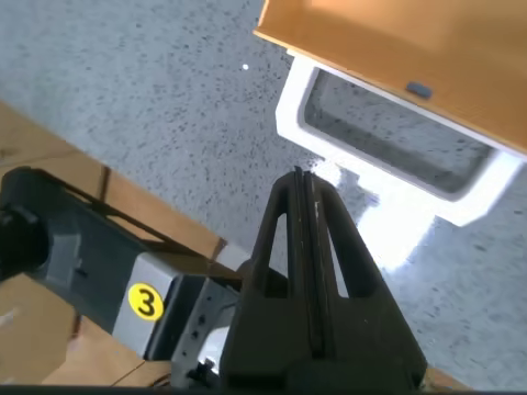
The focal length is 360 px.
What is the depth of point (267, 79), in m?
0.27
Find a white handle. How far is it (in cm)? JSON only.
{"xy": [460, 206], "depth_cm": 21.6}
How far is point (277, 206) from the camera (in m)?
0.11
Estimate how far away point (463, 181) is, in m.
0.24
